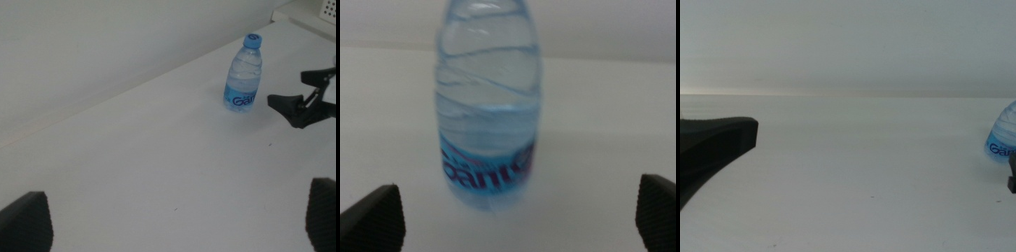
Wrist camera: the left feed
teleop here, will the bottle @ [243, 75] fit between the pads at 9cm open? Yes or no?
Yes.
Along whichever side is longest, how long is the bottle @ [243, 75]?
15.4cm.
